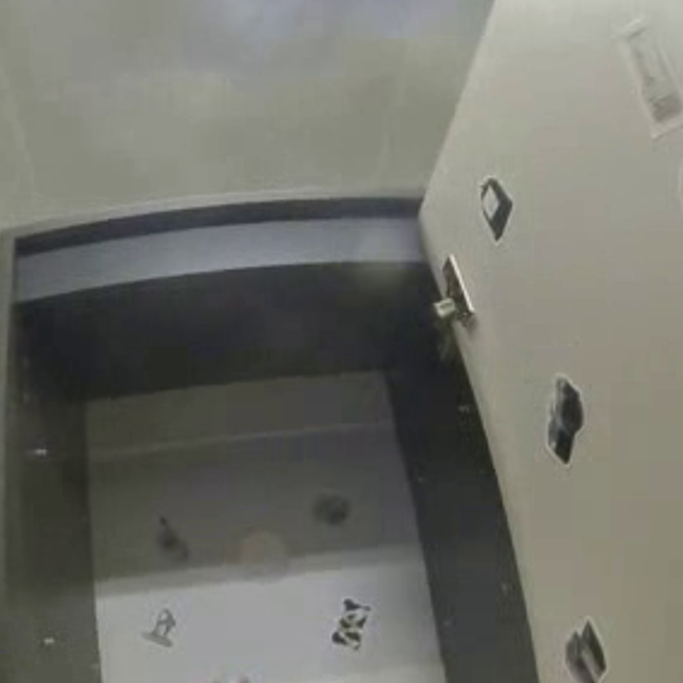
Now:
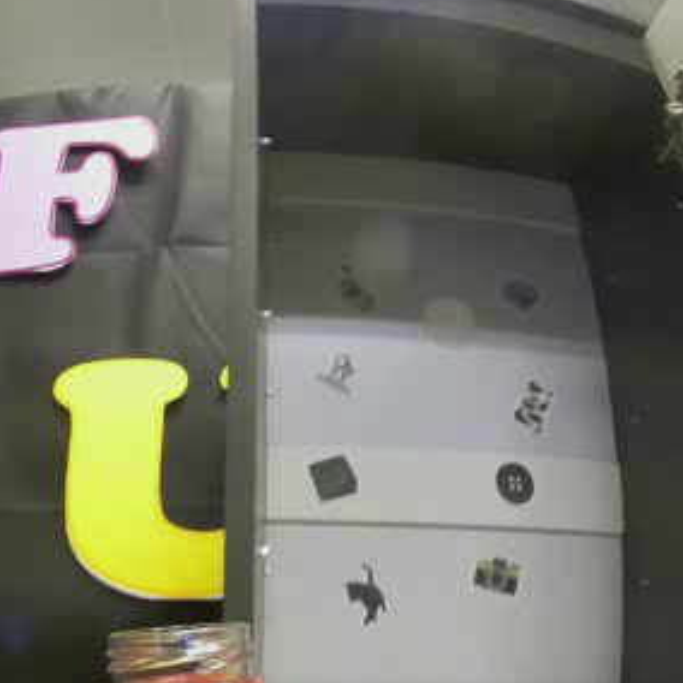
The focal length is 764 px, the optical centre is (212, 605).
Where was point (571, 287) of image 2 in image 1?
[384, 490]
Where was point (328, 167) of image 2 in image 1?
[142, 409]
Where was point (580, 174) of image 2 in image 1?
[391, 361]
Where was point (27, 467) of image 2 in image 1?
out of view
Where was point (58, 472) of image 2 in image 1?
out of view
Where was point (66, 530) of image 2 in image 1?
out of view
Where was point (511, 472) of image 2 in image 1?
out of view
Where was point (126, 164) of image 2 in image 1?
out of view
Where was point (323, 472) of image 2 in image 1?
out of view
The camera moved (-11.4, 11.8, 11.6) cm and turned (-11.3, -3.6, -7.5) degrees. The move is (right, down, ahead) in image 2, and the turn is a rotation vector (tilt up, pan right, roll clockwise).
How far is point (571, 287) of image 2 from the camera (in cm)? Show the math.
In image 1: (384, 490)
Lens distortion: too large to triangulate
Depth ≈ 70.2 cm
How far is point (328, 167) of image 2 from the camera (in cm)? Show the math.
In image 1: (142, 409)
Lens distortion: too large to triangulate
Depth ≈ 71.1 cm
